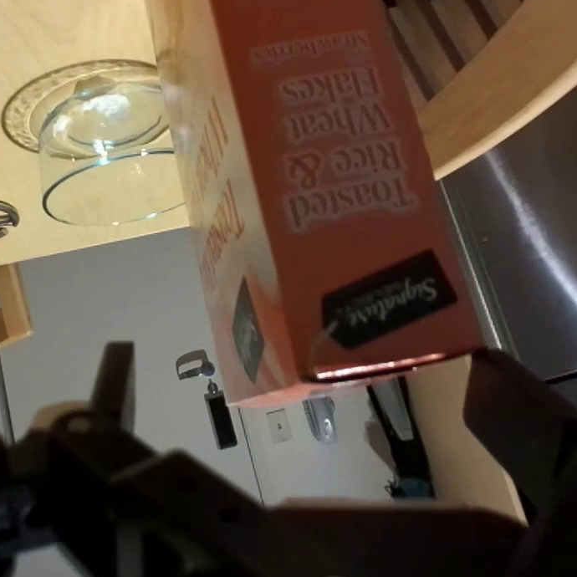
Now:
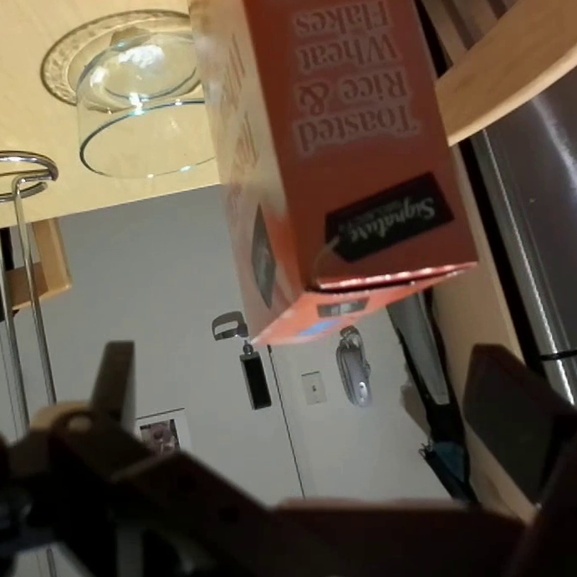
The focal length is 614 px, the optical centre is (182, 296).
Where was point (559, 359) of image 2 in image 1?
hidden
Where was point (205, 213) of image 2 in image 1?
[167, 252]
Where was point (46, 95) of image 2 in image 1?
[7, 142]
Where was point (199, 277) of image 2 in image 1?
[162, 316]
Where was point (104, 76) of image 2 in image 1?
[68, 124]
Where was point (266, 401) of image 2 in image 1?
[232, 441]
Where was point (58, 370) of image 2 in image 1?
[18, 413]
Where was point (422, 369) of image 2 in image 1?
[385, 405]
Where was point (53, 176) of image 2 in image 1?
[14, 221]
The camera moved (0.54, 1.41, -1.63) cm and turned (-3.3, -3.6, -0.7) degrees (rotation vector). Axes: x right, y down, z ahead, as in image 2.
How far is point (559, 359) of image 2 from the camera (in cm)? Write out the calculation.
Same point in image 1: hidden, so can't triangulate
Estimated depth ~ 150.2 cm
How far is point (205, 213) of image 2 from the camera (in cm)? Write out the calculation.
Same point in image 1: (167, 252)
Lens distortion: small
Corrected for the turn = (167, 252) rotated by (3.3, 3.6, 0.7) degrees = (206, 216)
Shift in y = 216 - 213 = 3 px, too small to triangulate
Estimated depth ~ 234.4 cm
